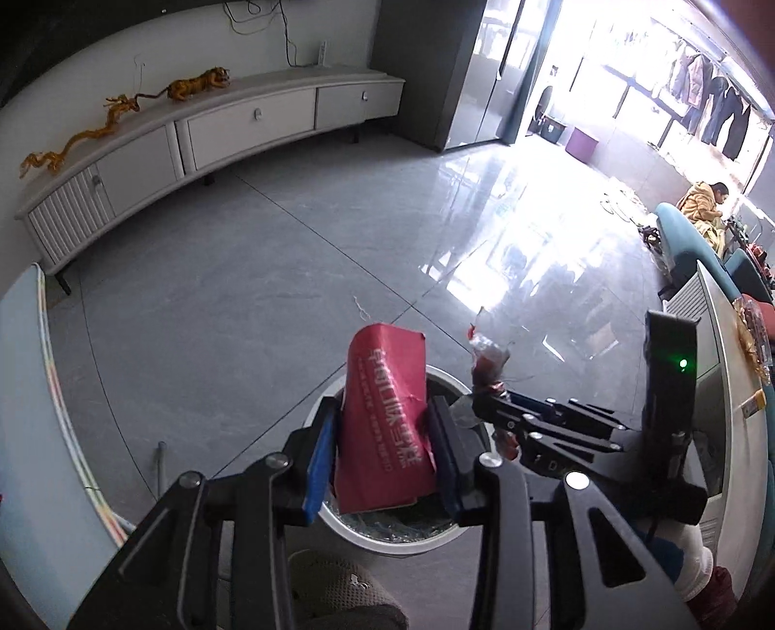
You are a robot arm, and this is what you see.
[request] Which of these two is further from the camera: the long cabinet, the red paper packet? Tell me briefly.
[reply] The long cabinet is deeper.
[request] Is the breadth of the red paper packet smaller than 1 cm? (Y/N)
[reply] N.
